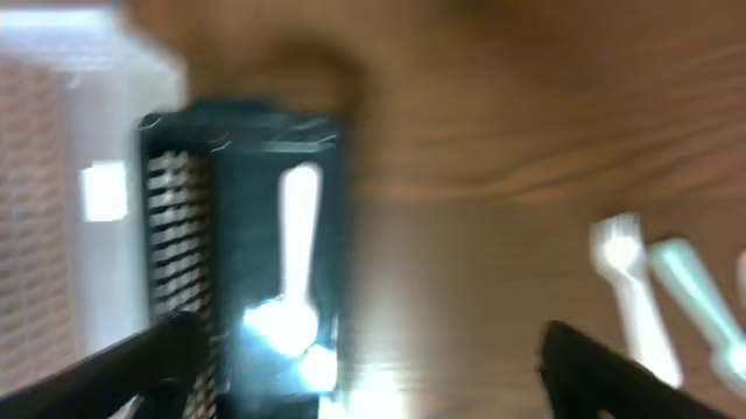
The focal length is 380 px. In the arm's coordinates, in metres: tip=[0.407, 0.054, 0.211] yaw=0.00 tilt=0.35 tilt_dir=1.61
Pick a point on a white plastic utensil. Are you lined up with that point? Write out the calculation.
White plastic utensil: pixel (283, 319)
Spot straight below the gripper: (374, 229)
Offset right in the picture ≈ -0.076 m
Offset up in the picture ≈ -0.078 m
Picture right, in the arm's axes = (cos(yaw), sin(yaw)) = (cos(0.00), sin(0.00)) = (1.000, 0.000)
Picture up, in the arm's axes = (-sin(yaw), cos(yaw)) = (0.000, 1.000)
Move = offset right · picture right + offset up · picture up = -0.076 · (1.000, 0.000) + (-0.078) · (0.000, 1.000) = (-0.076, -0.078) m
New position = tip + move = (0.407, 0.054) + (-0.076, -0.078) = (0.331, -0.024) m
Distance to move = √((-0.076)² + (-0.078)²) = 0.109 m
Lined up (within 0.02 m)? 0.109 ≥ 0.02, so no
